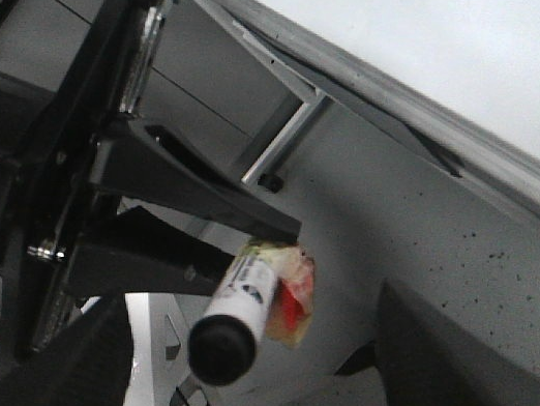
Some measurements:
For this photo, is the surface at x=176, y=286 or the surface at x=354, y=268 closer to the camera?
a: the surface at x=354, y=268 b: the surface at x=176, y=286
b
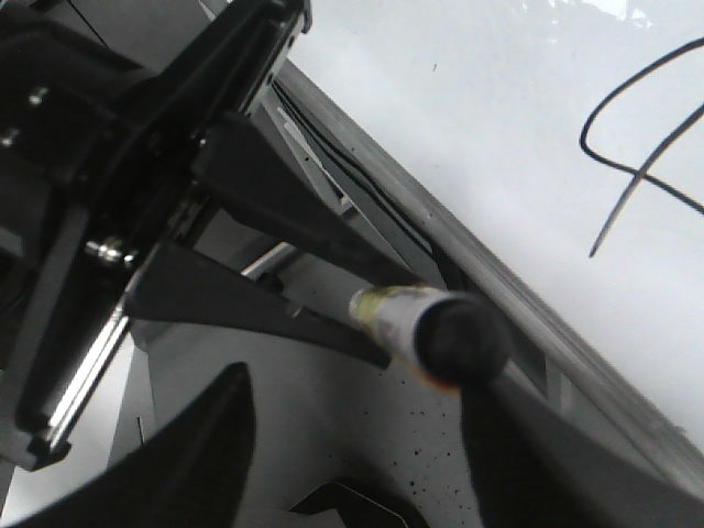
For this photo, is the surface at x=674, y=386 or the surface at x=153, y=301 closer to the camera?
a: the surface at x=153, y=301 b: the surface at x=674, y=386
a
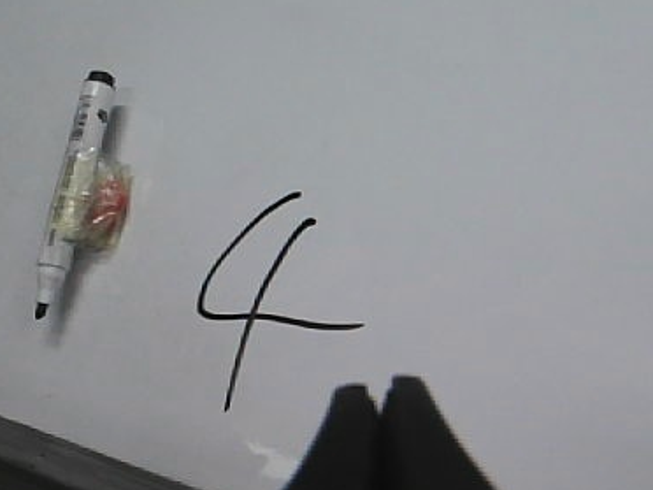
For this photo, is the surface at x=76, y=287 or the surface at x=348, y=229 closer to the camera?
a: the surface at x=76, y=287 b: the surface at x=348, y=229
b
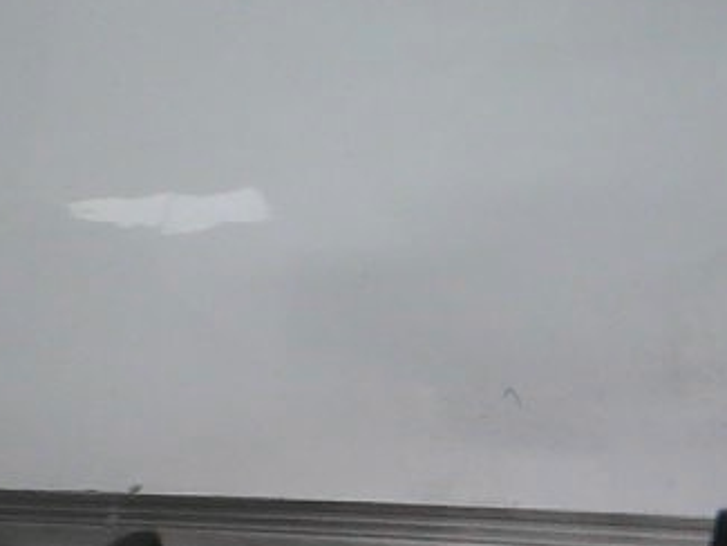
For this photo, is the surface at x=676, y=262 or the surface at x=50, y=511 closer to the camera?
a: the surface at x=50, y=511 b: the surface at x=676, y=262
b
